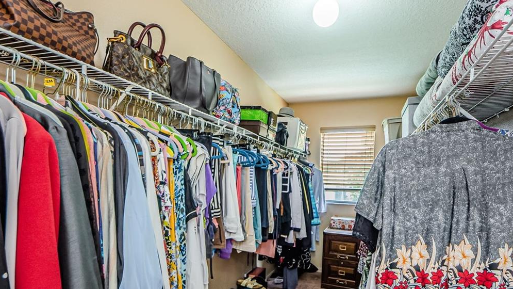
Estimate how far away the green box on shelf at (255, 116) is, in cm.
252.5
